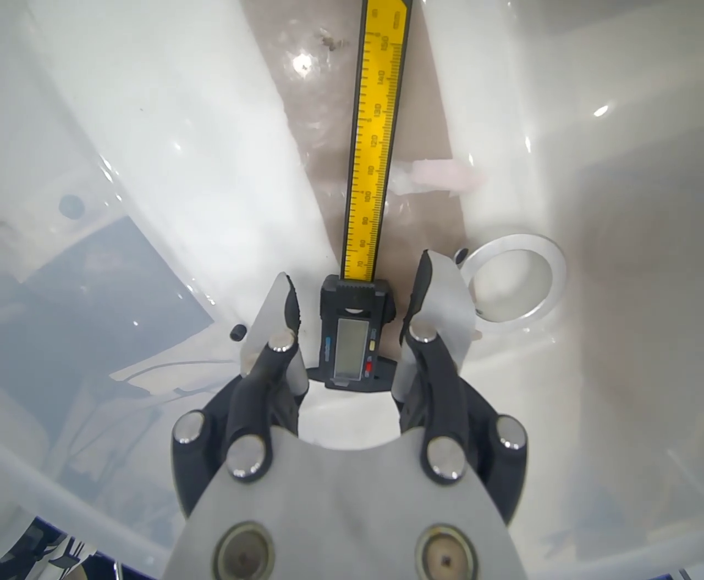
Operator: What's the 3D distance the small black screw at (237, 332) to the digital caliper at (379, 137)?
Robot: About 12.1 centimetres, straight-line.
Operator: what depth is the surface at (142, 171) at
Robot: Maybe 11.0 centimetres.
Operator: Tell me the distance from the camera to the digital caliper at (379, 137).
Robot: It's 9.4 centimetres away.
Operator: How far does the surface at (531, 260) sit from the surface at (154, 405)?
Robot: I get 25.9 centimetres.
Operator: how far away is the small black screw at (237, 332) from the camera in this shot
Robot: Roughly 14.6 centimetres.
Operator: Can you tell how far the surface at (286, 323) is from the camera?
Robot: Approximately 9.5 centimetres.
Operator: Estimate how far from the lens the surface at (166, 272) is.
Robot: It's about 13.3 centimetres away.
